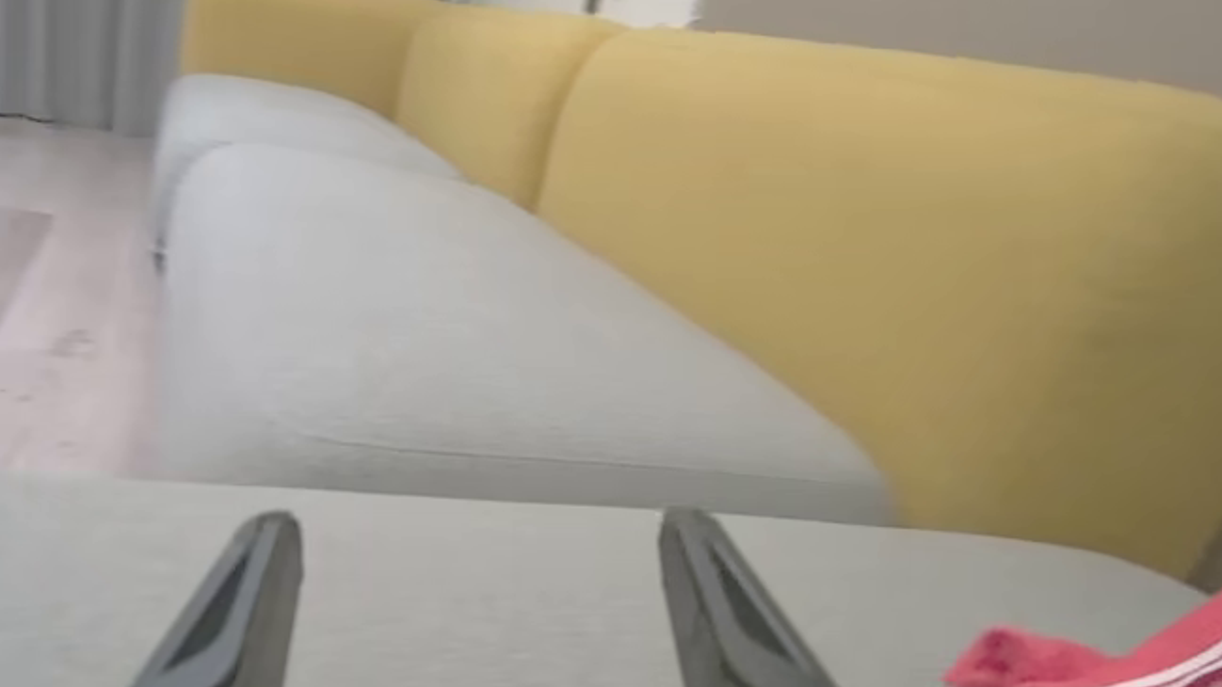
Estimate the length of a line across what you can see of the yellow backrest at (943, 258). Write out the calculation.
True size ≈ 41.5 cm
Opposite edges: (899, 499), (980, 62)
Apparent size = sqrt((980 - 899)^2 + (499 - 62)^2) = 444 px
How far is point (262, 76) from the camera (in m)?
2.562
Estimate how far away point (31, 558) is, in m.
0.321
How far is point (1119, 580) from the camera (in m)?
0.571
